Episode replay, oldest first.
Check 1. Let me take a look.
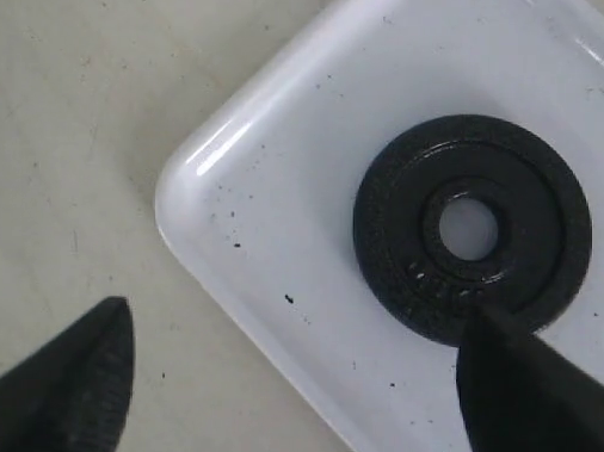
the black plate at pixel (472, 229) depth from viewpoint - 24 centimeters.
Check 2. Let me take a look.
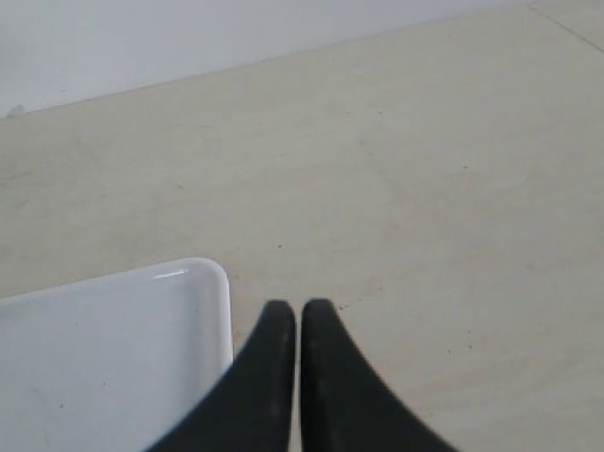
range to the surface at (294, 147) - 50 centimeters.
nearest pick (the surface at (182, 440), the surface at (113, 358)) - The surface at (182, 440).
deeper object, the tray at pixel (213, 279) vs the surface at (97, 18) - The surface at (97, 18).
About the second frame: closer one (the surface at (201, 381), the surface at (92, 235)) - The surface at (201, 381).
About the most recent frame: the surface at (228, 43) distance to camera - 62 centimeters.
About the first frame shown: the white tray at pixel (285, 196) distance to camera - 25 centimeters.
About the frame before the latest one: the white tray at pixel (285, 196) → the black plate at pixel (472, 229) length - 8 centimeters.
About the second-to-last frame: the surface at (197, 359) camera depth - 25 centimeters.
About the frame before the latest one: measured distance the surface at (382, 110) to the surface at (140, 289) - 13 centimeters.
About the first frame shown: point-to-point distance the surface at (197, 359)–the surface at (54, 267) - 7 centimeters.
